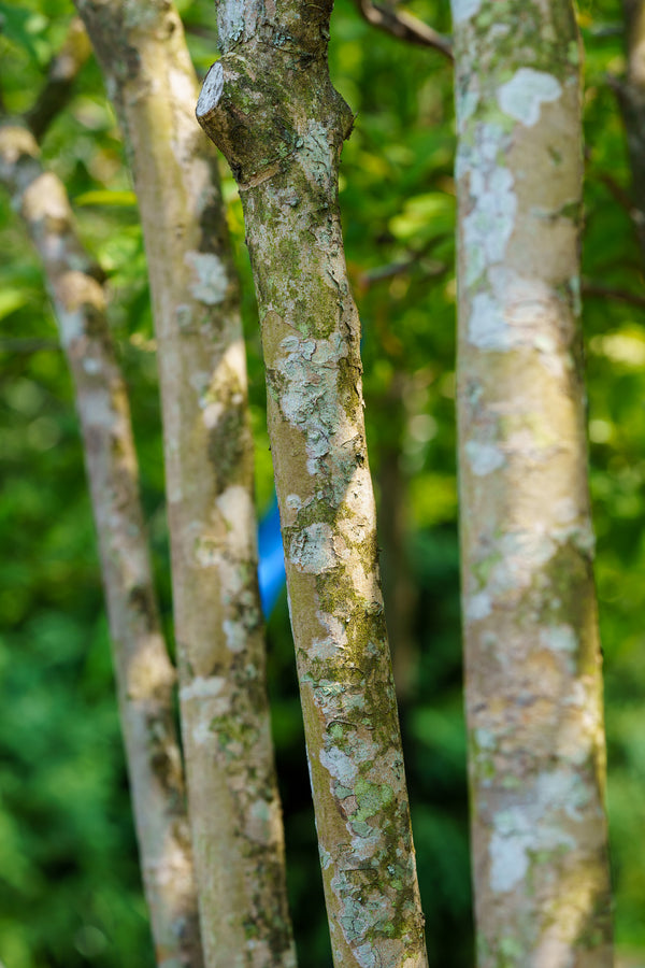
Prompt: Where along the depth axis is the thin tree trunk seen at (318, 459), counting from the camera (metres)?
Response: 0.719

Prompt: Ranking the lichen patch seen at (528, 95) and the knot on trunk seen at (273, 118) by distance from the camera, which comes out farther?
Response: lichen patch

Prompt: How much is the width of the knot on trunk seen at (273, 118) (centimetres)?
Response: 7.8

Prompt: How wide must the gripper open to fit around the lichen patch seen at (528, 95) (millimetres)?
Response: 35

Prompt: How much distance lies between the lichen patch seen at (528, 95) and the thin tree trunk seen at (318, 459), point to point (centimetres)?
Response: 32.8

